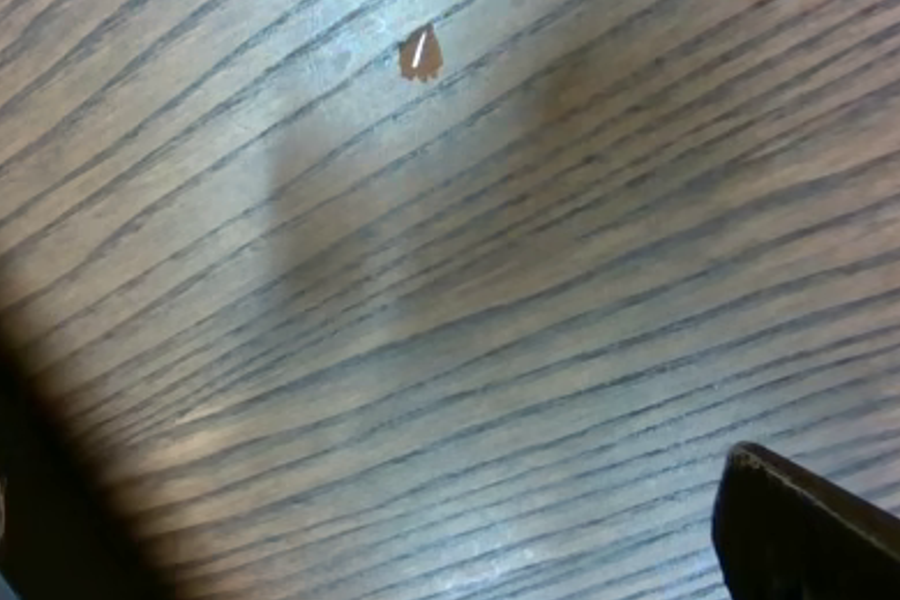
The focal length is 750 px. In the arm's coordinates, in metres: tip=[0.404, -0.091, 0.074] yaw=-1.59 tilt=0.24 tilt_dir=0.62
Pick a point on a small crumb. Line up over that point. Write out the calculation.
Small crumb: at (418, 49)
Going straight down, the gripper lands at: (404, 282)
Offset right in the picture: about 0.002 m
Offset up in the picture: about 0.051 m
Picture right, in the arm's axes = (cos(yaw), sin(yaw)) = (cos(-1.59), sin(-1.59)) = (-0.019, -1.000)
Picture up, in the arm's axes = (-sin(yaw), cos(yaw)) = (1.000, -0.019)
Move = offset right * picture right + offset up * picture up = 0.002 * (-0.019, -1.000) + 0.051 * (1.000, -0.019) = (0.051, -0.003) m
New position = tip + move = (0.404, -0.091) + (0.051, -0.003) = (0.455, -0.094) m
Length of the move = sqrt(0.051^2 + (-0.003)^2) = 0.051 m
Lined up before the move (within 0.02 m)? 0.051 >= 0.02, so no
